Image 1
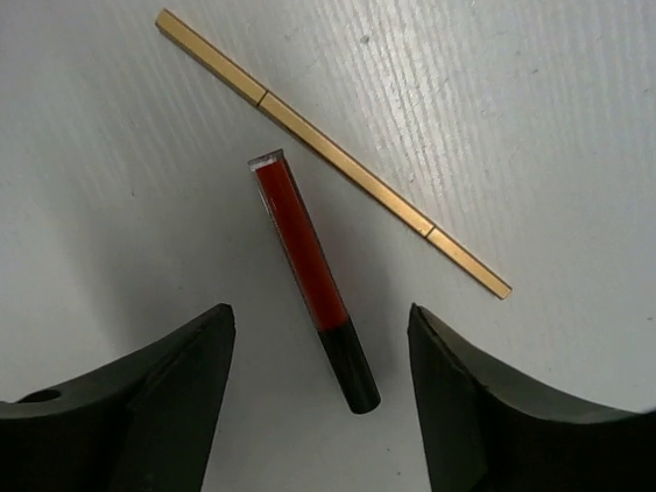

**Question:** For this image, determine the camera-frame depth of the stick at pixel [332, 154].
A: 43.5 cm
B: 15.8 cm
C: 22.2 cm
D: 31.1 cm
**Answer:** B

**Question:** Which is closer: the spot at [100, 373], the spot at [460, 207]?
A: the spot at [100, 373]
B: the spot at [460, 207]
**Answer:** A

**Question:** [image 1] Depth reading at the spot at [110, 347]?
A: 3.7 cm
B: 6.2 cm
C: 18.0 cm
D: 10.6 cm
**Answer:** C

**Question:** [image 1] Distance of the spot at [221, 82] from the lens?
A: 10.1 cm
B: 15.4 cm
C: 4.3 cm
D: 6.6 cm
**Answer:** B

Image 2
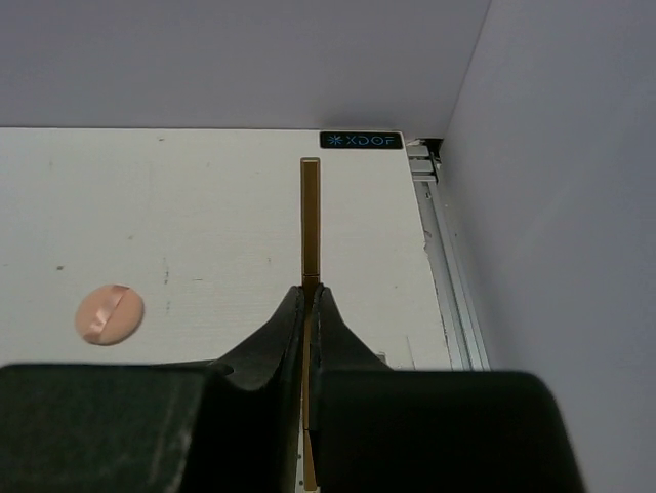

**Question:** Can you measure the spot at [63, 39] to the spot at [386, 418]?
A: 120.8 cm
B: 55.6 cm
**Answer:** B

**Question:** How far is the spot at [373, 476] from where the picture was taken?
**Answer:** 2.9 cm.

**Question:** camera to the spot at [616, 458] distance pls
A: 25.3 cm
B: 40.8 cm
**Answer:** A

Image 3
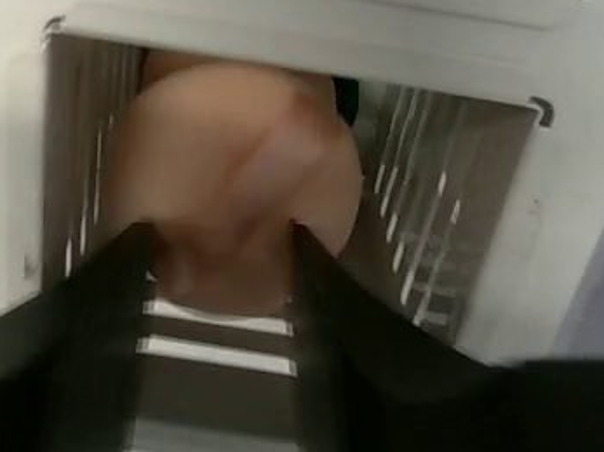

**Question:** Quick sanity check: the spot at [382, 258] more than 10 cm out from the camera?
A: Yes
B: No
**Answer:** A

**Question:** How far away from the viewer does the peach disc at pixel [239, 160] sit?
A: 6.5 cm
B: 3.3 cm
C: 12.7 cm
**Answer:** C

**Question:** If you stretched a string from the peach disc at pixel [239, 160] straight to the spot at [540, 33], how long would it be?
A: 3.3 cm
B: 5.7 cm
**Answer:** B

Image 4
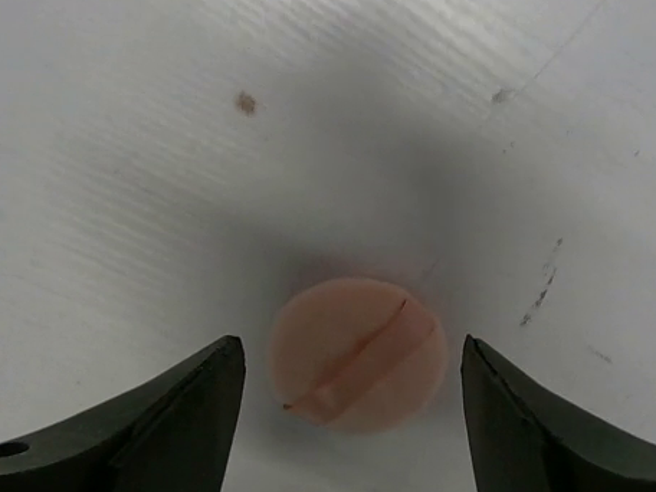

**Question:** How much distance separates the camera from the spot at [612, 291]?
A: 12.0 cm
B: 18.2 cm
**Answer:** B

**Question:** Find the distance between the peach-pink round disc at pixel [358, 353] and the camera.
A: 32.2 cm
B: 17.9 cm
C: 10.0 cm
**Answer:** B

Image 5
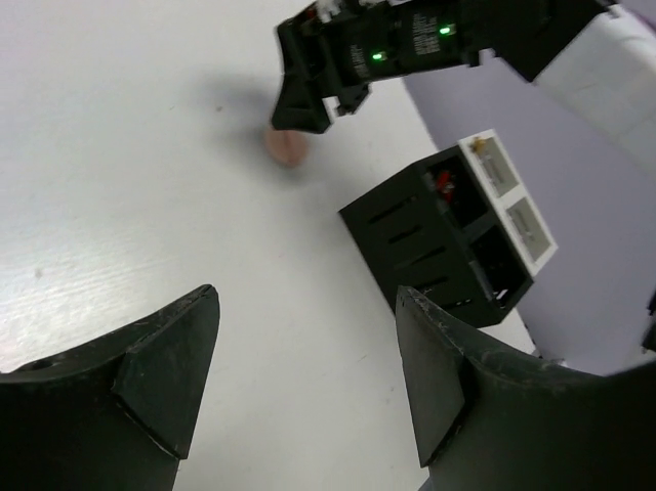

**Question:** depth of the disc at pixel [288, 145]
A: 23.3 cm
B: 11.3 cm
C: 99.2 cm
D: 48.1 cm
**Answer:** D

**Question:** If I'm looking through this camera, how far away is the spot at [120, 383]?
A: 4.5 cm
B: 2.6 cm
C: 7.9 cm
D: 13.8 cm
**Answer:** C

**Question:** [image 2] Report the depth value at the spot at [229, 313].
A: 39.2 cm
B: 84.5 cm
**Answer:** A

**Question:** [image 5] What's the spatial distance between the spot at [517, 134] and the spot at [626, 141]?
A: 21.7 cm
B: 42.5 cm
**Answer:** B

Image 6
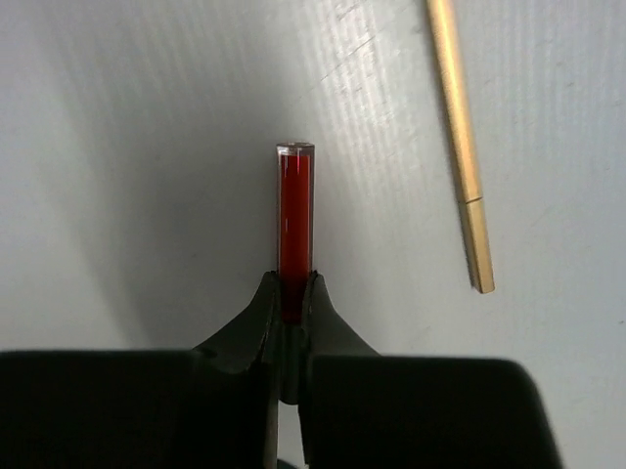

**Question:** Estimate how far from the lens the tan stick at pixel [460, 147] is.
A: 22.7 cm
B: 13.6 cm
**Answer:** B

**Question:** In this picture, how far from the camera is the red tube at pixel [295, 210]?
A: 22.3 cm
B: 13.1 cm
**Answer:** B

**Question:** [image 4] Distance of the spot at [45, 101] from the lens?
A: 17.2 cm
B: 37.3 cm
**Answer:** A

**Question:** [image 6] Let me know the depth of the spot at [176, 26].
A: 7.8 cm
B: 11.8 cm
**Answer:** B

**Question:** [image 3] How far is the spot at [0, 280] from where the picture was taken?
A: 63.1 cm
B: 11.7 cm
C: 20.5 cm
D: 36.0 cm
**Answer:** B

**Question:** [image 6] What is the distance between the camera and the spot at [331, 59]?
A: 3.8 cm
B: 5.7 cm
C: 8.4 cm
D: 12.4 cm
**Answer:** D

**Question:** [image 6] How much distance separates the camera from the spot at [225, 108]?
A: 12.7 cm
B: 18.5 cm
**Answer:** A

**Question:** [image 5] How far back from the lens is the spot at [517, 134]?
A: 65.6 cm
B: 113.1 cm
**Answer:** A

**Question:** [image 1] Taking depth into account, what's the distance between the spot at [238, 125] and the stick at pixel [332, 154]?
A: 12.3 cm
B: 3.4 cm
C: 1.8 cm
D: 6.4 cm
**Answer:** B

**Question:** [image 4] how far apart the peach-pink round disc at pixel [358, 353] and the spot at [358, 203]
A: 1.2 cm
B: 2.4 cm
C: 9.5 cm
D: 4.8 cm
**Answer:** D

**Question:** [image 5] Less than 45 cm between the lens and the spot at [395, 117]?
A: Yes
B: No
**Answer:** B

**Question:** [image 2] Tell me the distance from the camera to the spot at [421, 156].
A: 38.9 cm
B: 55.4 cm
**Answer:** B

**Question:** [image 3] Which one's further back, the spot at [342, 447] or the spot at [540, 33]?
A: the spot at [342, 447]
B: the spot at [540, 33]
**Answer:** B

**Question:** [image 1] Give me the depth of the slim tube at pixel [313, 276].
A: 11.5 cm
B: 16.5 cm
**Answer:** B

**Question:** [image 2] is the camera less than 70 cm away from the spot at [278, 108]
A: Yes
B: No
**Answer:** A

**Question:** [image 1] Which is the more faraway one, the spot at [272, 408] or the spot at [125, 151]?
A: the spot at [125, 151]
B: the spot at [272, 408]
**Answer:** B

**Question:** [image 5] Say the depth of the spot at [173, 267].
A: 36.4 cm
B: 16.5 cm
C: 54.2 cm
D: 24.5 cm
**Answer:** A

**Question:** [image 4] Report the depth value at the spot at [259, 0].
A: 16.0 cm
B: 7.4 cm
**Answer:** A

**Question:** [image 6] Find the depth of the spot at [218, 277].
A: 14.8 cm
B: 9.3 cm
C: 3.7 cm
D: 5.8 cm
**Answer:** A

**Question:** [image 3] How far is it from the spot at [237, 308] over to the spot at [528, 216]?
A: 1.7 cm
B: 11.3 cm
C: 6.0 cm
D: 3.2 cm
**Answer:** C

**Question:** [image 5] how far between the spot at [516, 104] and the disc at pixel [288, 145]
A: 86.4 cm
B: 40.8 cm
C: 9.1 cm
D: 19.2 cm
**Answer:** B

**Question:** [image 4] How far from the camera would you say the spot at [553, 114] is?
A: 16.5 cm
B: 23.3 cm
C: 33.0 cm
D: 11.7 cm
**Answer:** A

